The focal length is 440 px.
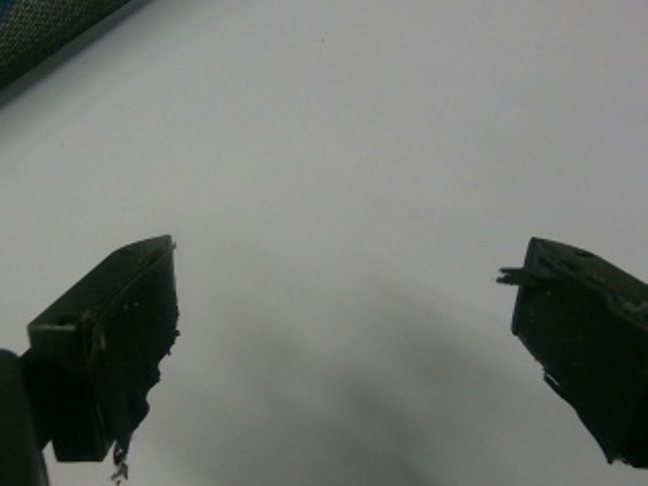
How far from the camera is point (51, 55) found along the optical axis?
0.28 meters

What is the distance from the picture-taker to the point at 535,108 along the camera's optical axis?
256mm

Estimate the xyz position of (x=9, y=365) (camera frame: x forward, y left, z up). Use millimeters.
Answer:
(60, 45, -17)

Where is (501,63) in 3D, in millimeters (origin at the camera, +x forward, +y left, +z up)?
(280, -111, 112)

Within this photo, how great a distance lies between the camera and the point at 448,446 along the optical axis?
0.15 meters

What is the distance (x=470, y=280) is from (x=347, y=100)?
0.13 m

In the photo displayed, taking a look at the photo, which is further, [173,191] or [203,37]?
[203,37]

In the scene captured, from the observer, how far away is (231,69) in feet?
0.92

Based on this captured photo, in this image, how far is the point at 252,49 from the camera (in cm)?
29.2

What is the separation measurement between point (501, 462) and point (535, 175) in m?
0.14

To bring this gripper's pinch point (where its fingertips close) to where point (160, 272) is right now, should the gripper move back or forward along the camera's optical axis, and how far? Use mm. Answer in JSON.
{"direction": "back", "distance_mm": 28}

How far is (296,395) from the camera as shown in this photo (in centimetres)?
16.4

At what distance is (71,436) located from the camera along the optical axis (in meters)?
0.07

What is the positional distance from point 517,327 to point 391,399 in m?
0.08

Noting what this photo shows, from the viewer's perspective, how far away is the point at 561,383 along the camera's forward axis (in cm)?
8.4

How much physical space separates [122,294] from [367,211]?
6.07 inches

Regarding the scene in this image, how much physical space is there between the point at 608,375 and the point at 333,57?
259 mm

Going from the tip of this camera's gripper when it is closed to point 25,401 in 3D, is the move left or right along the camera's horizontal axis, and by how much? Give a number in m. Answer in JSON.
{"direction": "left", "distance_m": 0.041}

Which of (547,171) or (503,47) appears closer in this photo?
(547,171)

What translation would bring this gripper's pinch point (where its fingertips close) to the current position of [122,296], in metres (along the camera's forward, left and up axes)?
(-0.042, 0.036, -0.002)

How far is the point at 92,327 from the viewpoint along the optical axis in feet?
0.21

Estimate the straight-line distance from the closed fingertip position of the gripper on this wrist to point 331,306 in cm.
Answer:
7.5

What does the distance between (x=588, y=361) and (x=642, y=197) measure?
0.598 ft

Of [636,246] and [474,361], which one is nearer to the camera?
[474,361]

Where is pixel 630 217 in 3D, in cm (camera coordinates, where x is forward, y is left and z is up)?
(21.2, -14.3, 1.2)

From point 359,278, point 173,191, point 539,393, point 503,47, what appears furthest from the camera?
point 503,47

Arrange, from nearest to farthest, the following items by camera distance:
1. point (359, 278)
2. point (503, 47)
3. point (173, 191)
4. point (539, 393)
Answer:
point (539, 393), point (359, 278), point (173, 191), point (503, 47)
